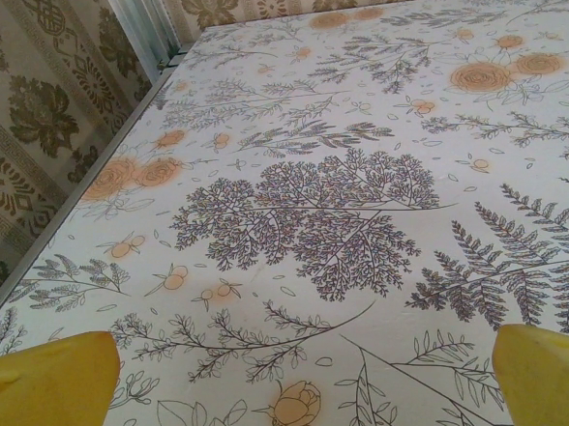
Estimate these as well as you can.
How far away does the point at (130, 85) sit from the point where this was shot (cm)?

44.1 centimeters.

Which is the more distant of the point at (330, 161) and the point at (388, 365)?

The point at (330, 161).

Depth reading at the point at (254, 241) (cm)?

20.9 centimeters.

